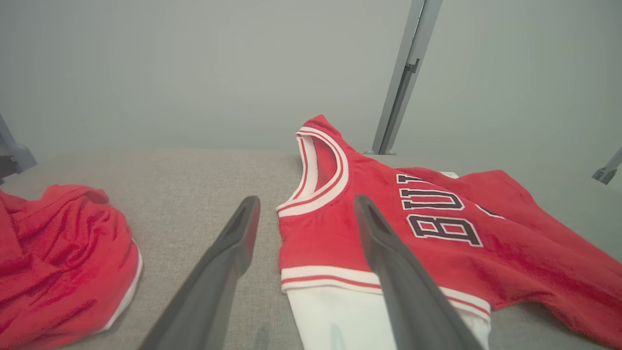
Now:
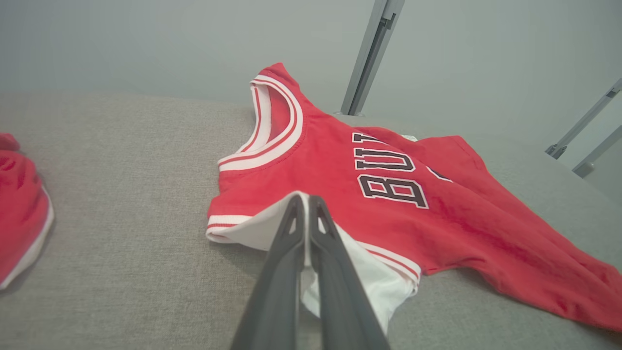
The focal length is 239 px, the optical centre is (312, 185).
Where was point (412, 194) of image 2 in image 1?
[464, 232]
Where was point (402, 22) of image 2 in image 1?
[426, 65]
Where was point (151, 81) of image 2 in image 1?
[201, 134]
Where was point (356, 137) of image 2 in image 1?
[401, 178]
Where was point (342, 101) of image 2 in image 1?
[372, 140]
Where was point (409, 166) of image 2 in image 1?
[457, 204]
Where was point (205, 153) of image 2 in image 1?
[262, 200]
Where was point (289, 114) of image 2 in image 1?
[336, 161]
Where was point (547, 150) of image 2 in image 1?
[595, 175]
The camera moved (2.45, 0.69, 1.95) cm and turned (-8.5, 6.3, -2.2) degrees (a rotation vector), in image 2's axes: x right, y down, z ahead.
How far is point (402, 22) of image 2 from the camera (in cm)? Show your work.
In image 1: (426, 65)
Lens distortion: small
Corrected for the turn = (426, 65) rotated by (8.5, -6.3, 2.2) degrees = (409, 28)
Parallax in x = 409 − 402 = 7 px, too small to triangulate
Depth by eye ≈ 58.1 cm
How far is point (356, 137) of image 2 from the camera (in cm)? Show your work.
In image 1: (401, 178)
Lens distortion: small
Corrected for the turn = (401, 178) rotated by (8.5, -6.3, 2.2) degrees = (374, 146)
Parallax in x = 374 − 356 = 18 px
Pixels from centre = 374 − 312 = 62 px
Depth = (focal length × move right − pixels from centre × move ahead) / parallax = (239 × 2.45 − 62 × 1.95) / 18 = (585.55 − 120.9) / 18 = 464.65 / 18 = 25.8 cm
